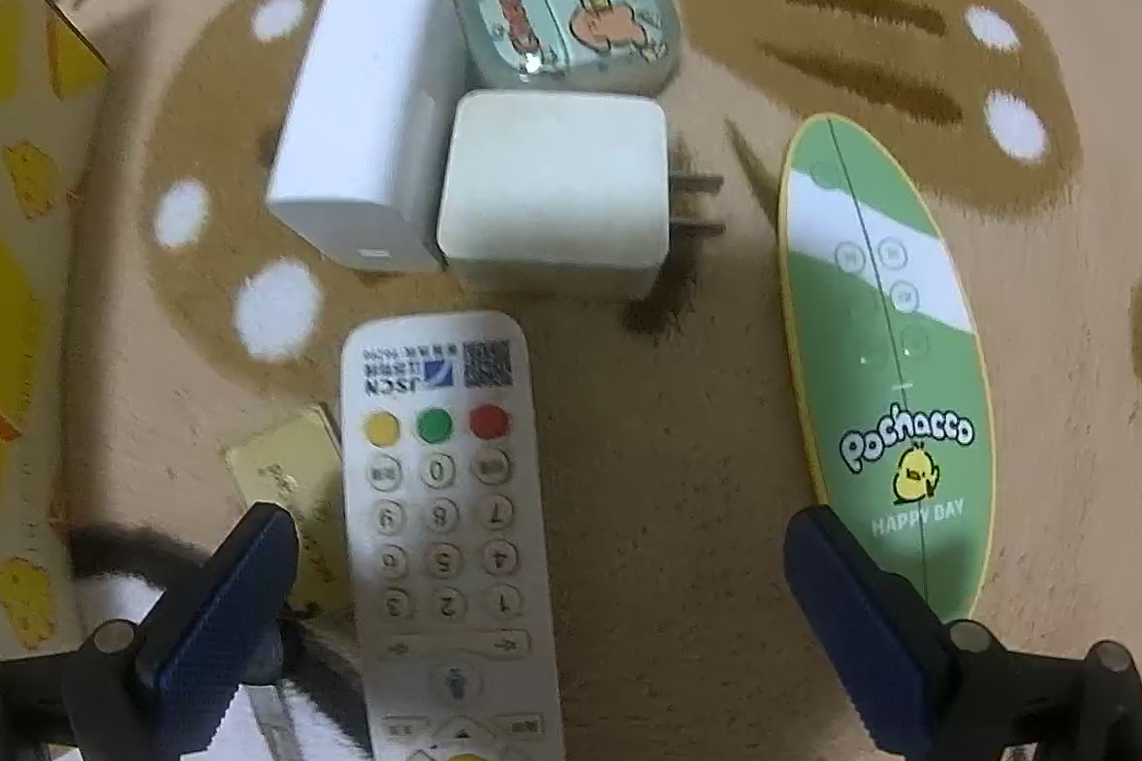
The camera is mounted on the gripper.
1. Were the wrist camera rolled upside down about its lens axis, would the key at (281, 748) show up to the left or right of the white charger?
right
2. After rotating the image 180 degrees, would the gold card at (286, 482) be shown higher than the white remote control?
no
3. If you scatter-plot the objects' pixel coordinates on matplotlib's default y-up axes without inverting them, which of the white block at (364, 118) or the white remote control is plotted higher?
the white remote control
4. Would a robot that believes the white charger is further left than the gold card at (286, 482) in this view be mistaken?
yes
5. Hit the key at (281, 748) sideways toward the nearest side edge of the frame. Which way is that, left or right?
left
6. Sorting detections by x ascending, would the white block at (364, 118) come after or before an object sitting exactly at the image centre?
before
